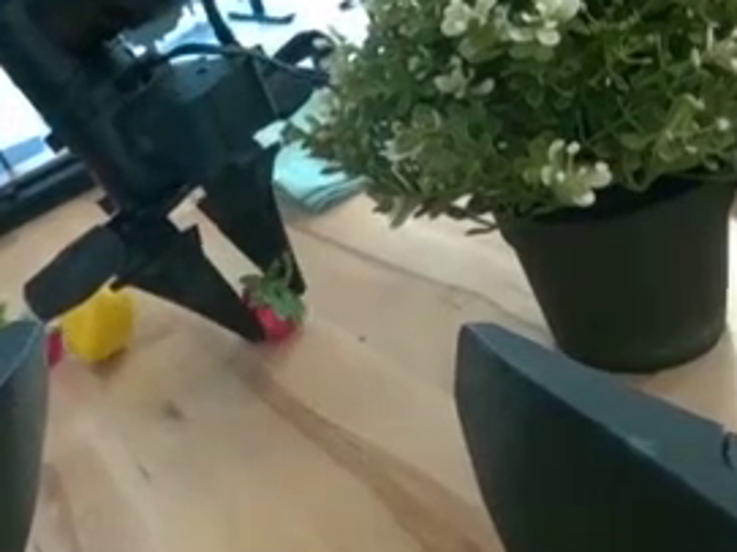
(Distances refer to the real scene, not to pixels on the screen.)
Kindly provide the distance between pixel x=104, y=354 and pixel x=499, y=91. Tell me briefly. Estimated: 28.8 cm.
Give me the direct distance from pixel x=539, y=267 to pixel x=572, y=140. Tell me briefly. About 7.1 cm apart.
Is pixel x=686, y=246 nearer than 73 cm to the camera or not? yes
